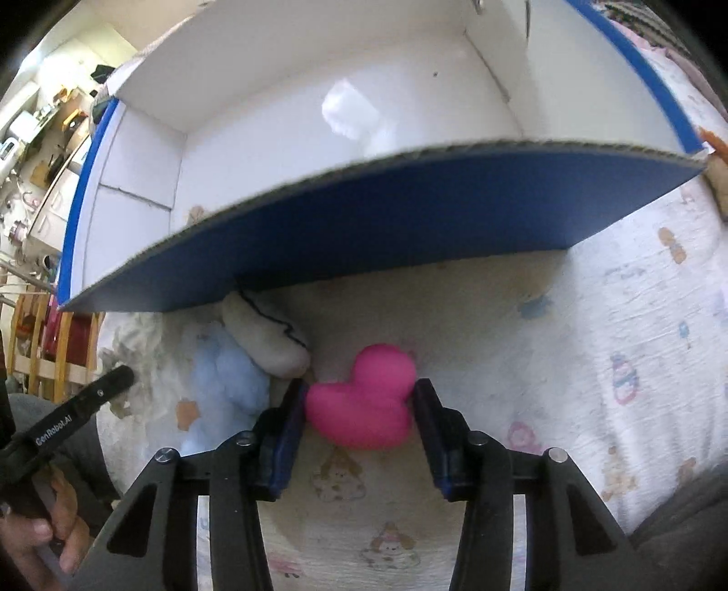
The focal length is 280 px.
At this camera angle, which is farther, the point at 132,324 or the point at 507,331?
the point at 132,324

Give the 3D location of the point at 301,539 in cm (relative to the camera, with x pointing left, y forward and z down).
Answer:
(3.5, 12.1, 13.0)

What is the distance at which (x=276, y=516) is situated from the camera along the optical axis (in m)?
0.129

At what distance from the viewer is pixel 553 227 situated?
8.2 centimetres

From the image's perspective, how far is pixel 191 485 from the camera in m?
0.061

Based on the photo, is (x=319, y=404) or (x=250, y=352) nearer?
(x=319, y=404)

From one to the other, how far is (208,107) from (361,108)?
0.185 meters

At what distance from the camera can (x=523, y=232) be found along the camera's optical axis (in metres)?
0.089

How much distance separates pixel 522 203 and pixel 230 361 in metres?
0.137

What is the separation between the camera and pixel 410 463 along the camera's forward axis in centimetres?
12.0

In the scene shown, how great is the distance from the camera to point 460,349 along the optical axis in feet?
0.433

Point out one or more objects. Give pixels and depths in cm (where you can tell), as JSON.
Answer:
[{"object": "pink rubber duck", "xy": [364, 405], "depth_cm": 10.6}, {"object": "cartoon-print bedspread", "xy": [614, 328]}]

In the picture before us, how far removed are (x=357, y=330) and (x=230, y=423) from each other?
3.21 inches

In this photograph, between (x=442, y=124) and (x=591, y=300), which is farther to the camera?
(x=442, y=124)

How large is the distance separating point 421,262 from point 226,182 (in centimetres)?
18.7

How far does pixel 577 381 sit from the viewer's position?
105mm

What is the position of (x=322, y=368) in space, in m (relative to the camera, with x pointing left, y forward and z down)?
(0.022, 0.153, 0.030)

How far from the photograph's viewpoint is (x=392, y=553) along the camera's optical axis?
0.105 m
